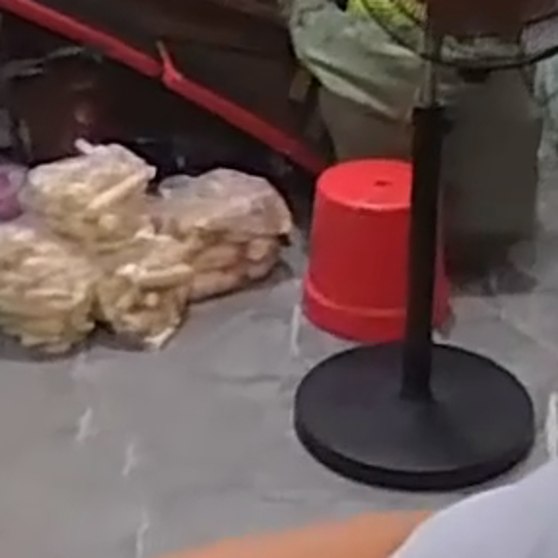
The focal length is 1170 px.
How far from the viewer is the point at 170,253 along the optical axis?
2.441 metres

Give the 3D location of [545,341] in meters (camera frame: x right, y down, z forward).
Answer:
(0.548, 0.129, 2.381)

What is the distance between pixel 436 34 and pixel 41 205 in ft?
2.864

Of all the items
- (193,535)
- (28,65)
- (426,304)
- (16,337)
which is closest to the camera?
(193,535)

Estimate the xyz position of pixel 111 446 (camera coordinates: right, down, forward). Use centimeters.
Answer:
(-28.3, 28.4, 203.8)

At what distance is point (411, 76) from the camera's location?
8.057 ft

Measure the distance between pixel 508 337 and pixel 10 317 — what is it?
0.996 m

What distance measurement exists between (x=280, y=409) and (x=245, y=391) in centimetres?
8.3

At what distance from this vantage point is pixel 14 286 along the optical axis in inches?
91.66

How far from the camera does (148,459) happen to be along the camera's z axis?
79.12 inches

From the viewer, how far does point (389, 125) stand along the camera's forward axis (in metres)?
2.537

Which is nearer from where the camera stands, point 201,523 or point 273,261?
point 201,523

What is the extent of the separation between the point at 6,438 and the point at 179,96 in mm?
1038

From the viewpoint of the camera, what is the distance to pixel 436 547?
1.381ft

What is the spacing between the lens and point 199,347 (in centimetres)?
235.9

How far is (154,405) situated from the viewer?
2.150 metres

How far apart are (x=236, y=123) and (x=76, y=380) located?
0.949 m

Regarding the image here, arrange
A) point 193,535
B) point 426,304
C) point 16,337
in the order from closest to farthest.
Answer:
point 193,535, point 426,304, point 16,337

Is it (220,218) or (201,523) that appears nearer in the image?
(201,523)

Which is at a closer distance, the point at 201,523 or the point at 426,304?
the point at 201,523

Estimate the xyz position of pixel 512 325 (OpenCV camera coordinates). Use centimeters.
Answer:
(48.9, 9.8, 242.6)

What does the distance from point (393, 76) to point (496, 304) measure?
0.534 metres

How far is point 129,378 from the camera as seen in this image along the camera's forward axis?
7.346 feet
